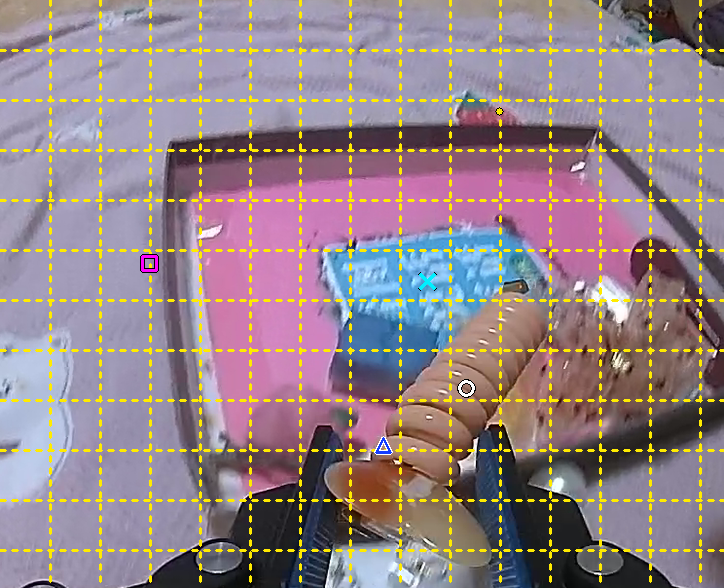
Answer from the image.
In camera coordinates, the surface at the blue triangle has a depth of 11 centimeters.
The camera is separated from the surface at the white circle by 12 centimeters.
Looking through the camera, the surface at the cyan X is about 32 centimeters away.
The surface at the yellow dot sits 47 centimeters from the camera.
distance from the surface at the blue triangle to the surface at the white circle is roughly 2 centimeters
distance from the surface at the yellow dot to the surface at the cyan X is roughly 22 centimeters
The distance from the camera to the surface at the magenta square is 31 centimeters.
